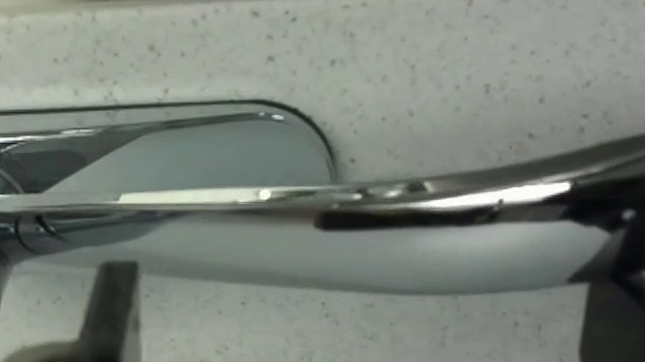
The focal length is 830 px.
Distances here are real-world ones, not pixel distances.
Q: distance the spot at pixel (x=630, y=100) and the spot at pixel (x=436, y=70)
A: They're about 6.8 centimetres apart.
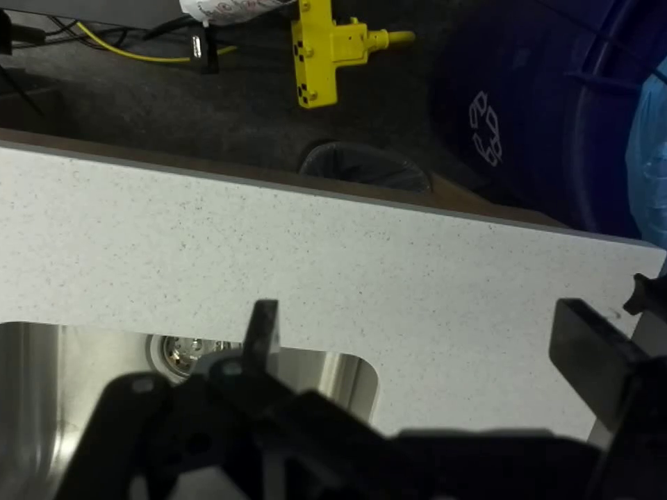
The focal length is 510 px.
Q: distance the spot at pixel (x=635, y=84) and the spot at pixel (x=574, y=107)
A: They're about 11.5 centimetres apart.
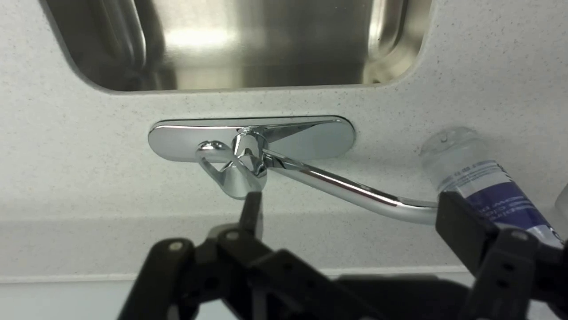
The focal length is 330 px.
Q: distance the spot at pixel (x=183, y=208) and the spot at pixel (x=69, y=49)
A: They're about 25.2 centimetres apart.
